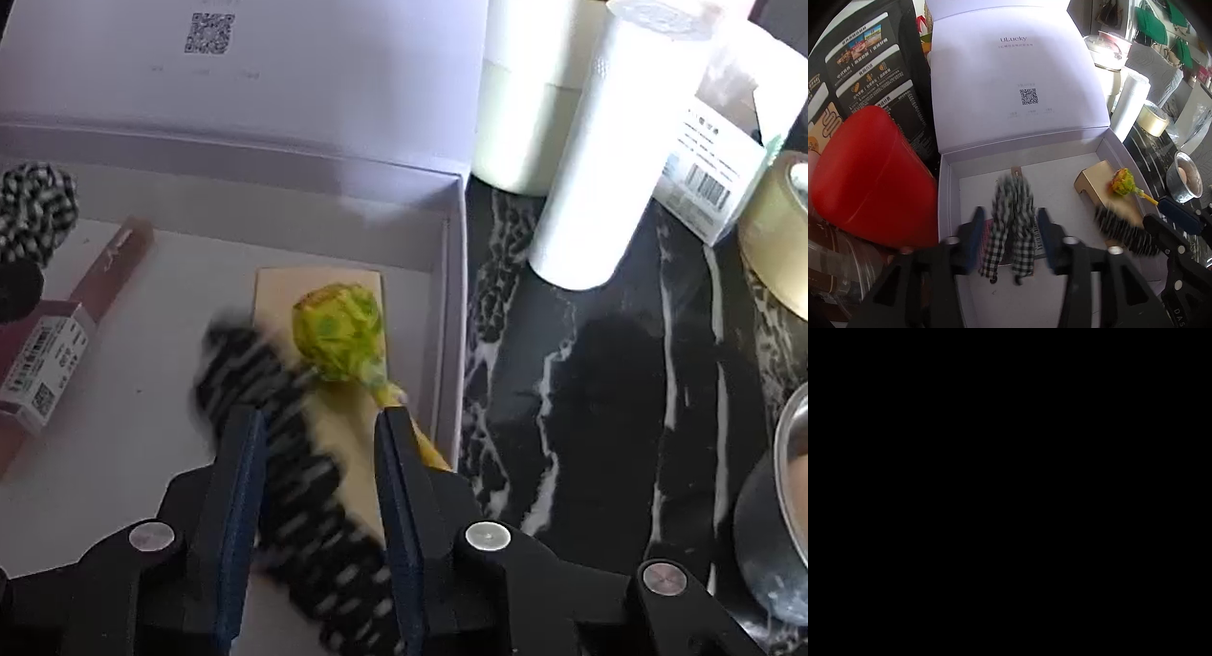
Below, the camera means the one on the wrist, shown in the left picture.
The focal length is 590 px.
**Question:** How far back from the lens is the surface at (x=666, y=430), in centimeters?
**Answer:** Approx. 22.9 cm

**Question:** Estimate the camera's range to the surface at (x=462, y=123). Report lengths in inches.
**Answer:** Approx. 8.4 in

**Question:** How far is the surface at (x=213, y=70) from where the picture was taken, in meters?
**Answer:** Approx. 0.208 m

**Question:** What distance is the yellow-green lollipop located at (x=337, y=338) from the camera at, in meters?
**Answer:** Approx. 0.162 m

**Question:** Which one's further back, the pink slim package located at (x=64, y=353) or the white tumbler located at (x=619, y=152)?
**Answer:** The white tumbler

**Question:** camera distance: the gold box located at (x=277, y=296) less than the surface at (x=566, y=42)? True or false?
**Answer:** True

